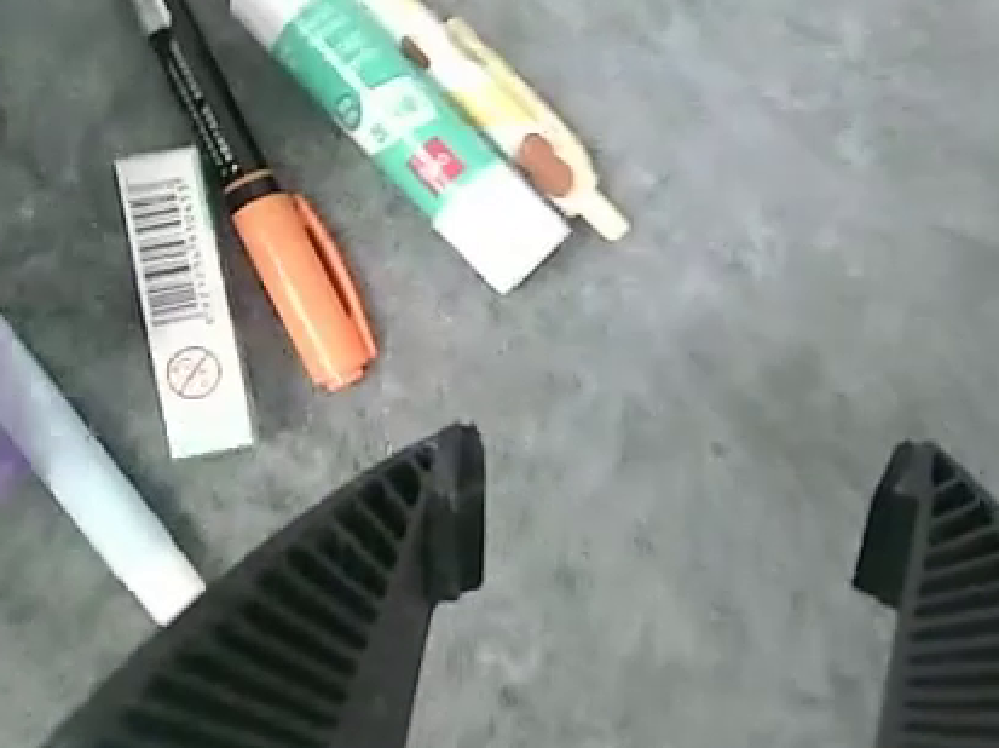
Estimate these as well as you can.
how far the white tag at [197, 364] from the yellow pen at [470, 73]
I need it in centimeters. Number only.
8.0
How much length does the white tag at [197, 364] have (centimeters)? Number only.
5.8
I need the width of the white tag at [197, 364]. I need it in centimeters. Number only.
1.5
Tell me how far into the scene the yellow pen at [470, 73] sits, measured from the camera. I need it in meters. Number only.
0.227
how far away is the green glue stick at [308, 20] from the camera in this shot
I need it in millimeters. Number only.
215
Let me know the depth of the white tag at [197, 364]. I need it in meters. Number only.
0.206
